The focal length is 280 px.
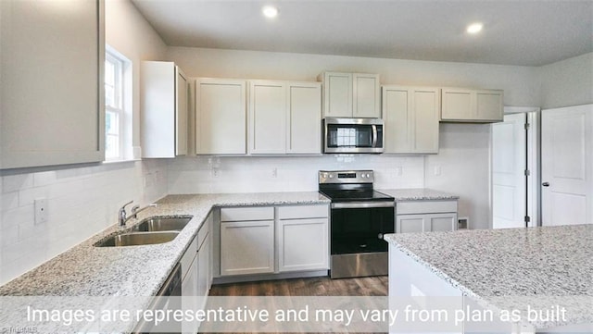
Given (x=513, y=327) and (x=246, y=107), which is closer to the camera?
(x=513, y=327)

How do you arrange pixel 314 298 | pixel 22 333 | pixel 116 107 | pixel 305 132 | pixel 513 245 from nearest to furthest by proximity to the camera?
1. pixel 22 333
2. pixel 513 245
3. pixel 116 107
4. pixel 314 298
5. pixel 305 132

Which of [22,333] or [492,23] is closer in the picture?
[22,333]

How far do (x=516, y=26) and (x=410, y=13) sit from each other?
1172 millimetres

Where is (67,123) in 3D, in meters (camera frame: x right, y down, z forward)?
(-0.72, -0.14, 0.90)

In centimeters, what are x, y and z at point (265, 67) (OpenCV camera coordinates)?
(-38, -122, 345)

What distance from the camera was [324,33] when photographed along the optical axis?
2951 millimetres

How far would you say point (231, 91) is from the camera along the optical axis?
3.06 metres

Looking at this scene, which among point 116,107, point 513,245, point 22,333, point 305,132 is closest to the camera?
point 22,333

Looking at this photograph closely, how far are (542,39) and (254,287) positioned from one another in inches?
160

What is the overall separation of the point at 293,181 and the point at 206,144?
44.4 inches

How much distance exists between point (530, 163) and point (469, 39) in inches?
88.7

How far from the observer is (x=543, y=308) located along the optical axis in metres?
0.82

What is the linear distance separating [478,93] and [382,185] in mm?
1619

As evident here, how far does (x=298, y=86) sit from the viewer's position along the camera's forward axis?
318 cm

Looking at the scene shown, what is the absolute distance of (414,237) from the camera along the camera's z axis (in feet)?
5.14

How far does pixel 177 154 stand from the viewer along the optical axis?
264 cm

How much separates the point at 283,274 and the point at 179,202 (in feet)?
4.30

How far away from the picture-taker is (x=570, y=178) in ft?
11.9

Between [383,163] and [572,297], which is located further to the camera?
[383,163]

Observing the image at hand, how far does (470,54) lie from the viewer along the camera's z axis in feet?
11.5

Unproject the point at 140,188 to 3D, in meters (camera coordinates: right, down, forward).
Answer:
(-1.37, 0.19, 2.50)

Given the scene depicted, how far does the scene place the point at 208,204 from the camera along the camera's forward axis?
107 inches
